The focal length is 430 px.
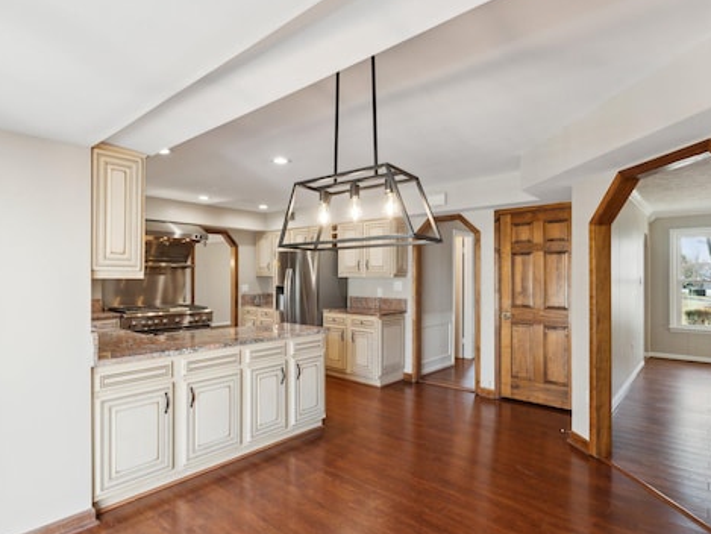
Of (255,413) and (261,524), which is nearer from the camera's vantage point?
(261,524)

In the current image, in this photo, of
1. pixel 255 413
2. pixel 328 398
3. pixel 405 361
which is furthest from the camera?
pixel 405 361

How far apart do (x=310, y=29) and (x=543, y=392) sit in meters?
4.44

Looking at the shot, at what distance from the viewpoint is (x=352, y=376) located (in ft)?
18.2

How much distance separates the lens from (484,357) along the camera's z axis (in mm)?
5138

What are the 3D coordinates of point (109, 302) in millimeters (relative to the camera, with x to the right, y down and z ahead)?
(-3250, 472, 5271)

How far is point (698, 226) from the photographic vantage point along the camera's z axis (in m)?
7.45

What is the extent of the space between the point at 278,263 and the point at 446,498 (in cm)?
410

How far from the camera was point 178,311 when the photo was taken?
5498 millimetres

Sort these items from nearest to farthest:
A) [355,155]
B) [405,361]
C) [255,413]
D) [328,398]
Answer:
[255,413], [355,155], [328,398], [405,361]

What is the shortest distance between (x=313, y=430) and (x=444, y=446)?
1.11 meters

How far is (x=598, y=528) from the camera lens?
2.46 m

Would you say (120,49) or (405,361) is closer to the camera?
(120,49)

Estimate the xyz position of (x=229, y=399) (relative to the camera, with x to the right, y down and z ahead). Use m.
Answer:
(-0.92, 0.97, 2.98)

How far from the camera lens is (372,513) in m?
2.45

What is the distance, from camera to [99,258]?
2337 mm

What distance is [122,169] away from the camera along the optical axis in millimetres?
2462

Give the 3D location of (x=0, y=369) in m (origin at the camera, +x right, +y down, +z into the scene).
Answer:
(-1.78, 0.51, 1.92)

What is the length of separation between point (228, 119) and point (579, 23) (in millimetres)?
1629

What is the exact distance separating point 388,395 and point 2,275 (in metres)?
4.00

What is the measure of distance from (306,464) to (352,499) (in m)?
0.56

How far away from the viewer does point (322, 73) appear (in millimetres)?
1698
